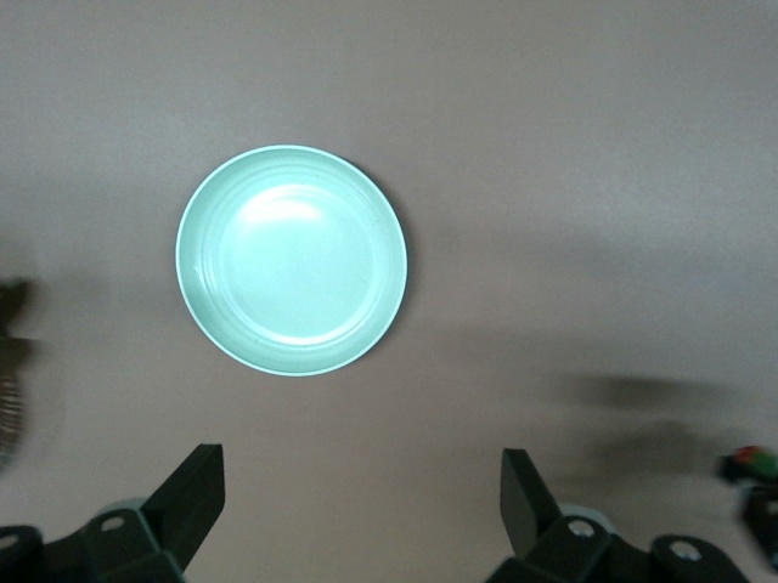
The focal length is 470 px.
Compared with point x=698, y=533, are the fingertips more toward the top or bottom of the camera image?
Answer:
top
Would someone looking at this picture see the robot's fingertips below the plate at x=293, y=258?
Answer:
yes
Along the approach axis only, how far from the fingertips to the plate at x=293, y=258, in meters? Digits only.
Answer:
0.262
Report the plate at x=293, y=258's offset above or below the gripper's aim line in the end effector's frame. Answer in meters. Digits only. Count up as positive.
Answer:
0.074
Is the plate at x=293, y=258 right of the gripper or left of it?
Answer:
left
